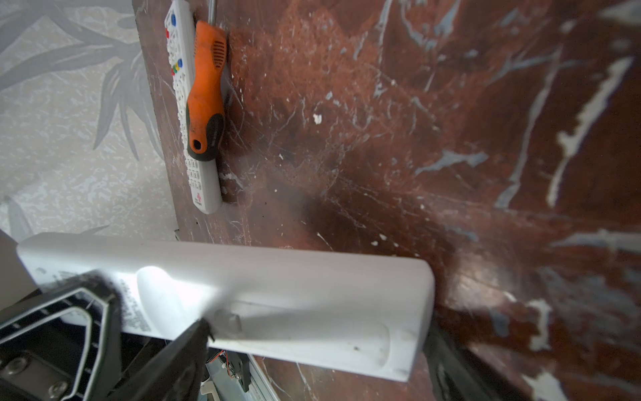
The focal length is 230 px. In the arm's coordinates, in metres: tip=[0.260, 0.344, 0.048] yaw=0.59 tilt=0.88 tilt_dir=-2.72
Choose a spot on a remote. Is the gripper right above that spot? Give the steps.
Remote: at (277, 298)
Spot straight below the gripper: (309, 331)
Gap right in the picture ≈ -0.004 m
Gap up in the picture ≈ 0.021 m
Picture right, in the arm's axes = (cos(yaw), sin(yaw)) = (cos(0.59), sin(0.59)) = (0.831, 0.556)
Picture up, in the arm's axes = (-sin(yaw), cos(yaw)) = (-0.556, 0.831)
Move = gap right * picture right + gap up * picture up = -0.004 * (0.831, 0.556) + 0.021 * (-0.556, 0.831) = (-0.015, 0.015) m
Goal = tip + move = (0.260, 0.344) + (-0.015, 0.015) = (0.245, 0.359) m
Length of the move = sqrt((-0.015)^2 + 0.015^2) = 0.021 m
Lined up (within 0.02 m)? 0.021 >= 0.02, so no
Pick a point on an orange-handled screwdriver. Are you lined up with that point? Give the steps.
Orange-handled screwdriver: at (204, 94)
Spot straight below the gripper: (309, 331)
Gap right in the picture ≈ -0.147 m
Gap up in the picture ≈ 0.095 m
Picture right, in the arm's axes = (cos(yaw), sin(yaw)) = (cos(0.59), sin(0.59)) = (0.831, 0.556)
Picture up, in the arm's axes = (-sin(yaw), cos(yaw)) = (-0.556, 0.831)
Move = gap right * picture right + gap up * picture up = -0.147 * (0.831, 0.556) + 0.095 * (-0.556, 0.831) = (-0.175, -0.003) m
Goal = tip + move = (0.260, 0.344) + (-0.175, -0.003) = (0.085, 0.341) m
Length of the move = sqrt((-0.175)^2 + (-0.003)^2) = 0.175 m
Lined up (within 0.02 m)? 0.175 >= 0.02, so no
